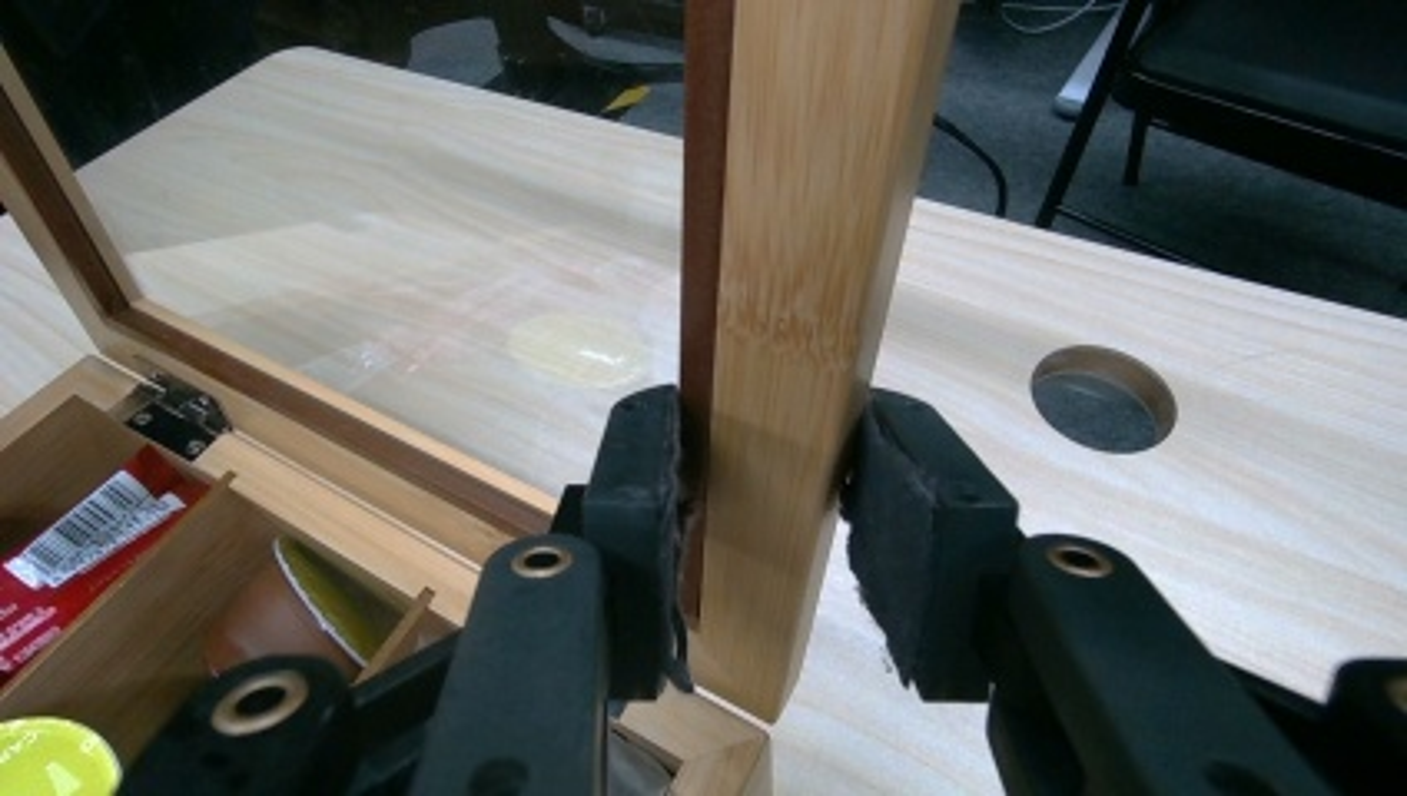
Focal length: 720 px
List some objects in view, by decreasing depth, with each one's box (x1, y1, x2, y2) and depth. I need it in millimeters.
- black chair: [1035, 0, 1407, 259], 719 mm
- red packet: [0, 444, 206, 683], 186 mm

